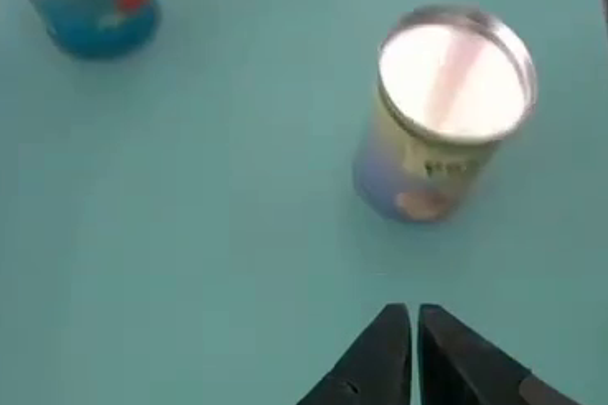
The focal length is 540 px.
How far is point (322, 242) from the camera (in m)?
0.285
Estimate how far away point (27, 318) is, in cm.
25.1
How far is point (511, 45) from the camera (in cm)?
22.0
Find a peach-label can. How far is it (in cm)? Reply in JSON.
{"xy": [447, 97], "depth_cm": 21.7}
